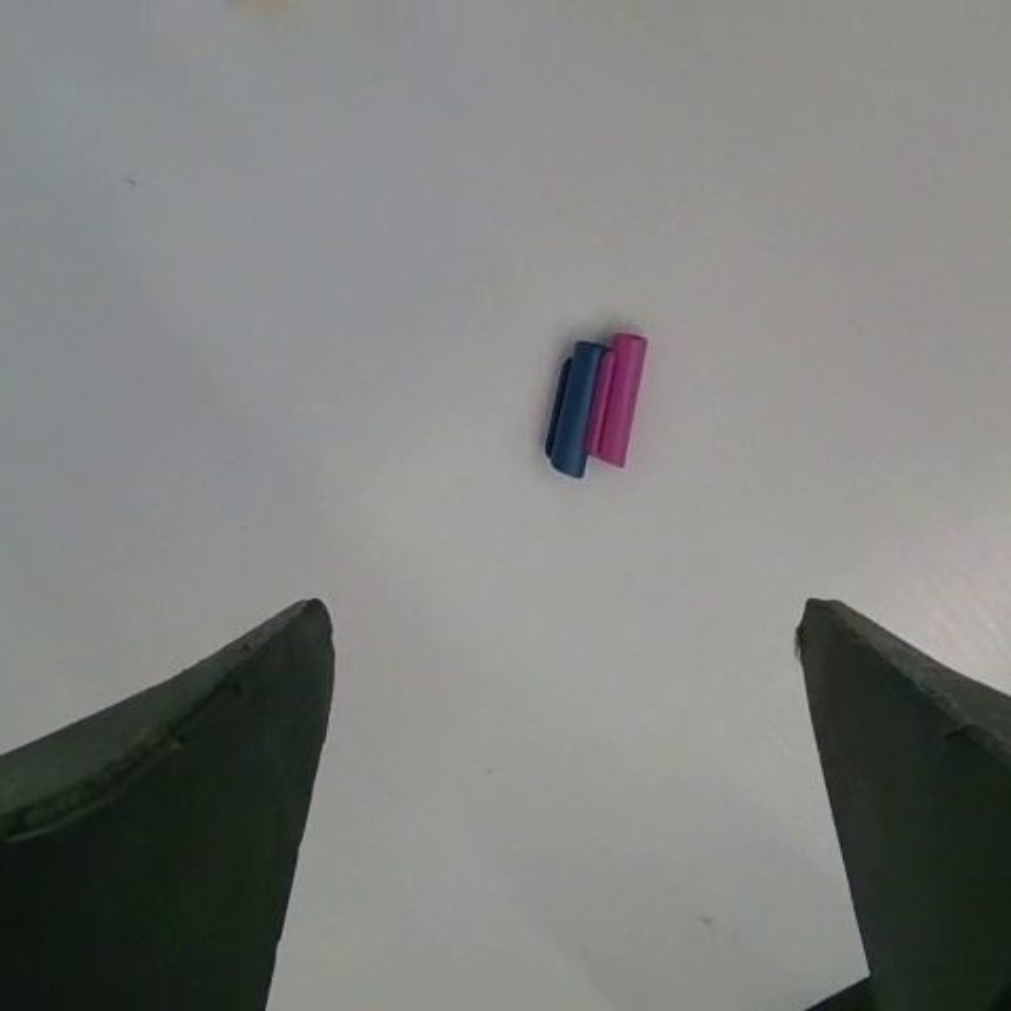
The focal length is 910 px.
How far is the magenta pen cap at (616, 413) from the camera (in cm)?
27.8
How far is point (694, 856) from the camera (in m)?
0.323
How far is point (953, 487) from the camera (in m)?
0.279
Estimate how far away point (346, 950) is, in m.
0.357
